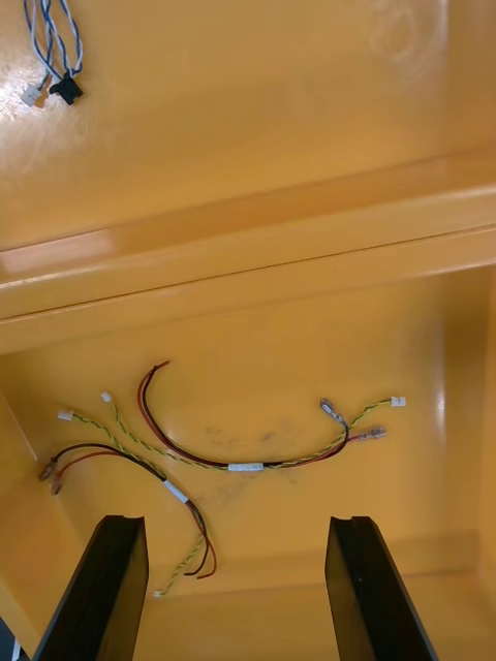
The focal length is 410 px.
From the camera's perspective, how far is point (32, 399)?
0.26 meters

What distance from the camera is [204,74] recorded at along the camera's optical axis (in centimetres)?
18.3

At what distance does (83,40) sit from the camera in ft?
0.59

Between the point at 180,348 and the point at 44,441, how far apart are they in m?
0.12

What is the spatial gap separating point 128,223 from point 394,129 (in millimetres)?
138

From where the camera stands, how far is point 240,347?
0.24 meters

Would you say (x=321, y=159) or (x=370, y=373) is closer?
(x=321, y=159)

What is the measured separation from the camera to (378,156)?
0.641 ft

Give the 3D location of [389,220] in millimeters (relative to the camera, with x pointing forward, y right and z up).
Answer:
(146, 54, 39)

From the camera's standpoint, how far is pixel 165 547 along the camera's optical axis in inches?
12.39

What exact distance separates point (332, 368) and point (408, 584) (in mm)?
208

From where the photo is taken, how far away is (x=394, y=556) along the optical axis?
31.2 cm

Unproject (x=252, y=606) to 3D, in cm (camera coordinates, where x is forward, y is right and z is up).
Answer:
(32.5, 1.1, -22.3)

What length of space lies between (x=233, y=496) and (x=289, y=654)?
123 millimetres

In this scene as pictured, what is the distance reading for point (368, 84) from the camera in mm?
183

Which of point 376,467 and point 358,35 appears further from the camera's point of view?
point 376,467

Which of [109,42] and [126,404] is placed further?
[126,404]
